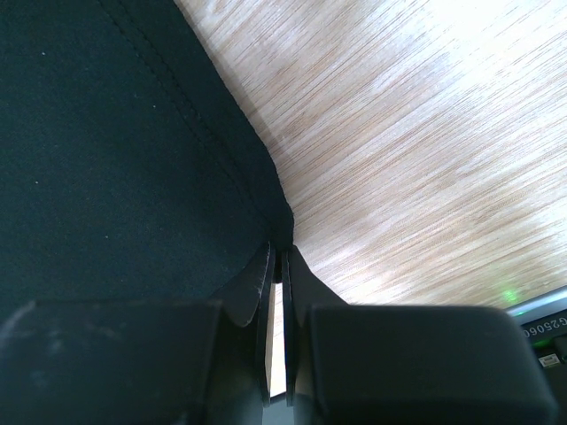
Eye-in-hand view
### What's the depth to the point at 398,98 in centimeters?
11.7 centimeters

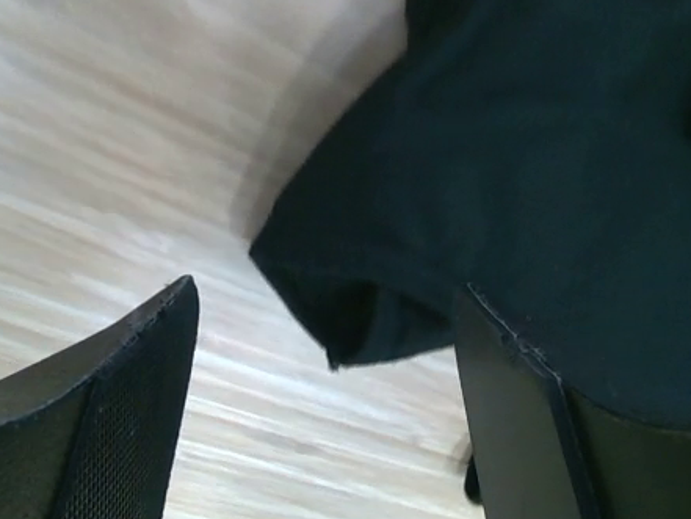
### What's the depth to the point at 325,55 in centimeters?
18.6 centimeters

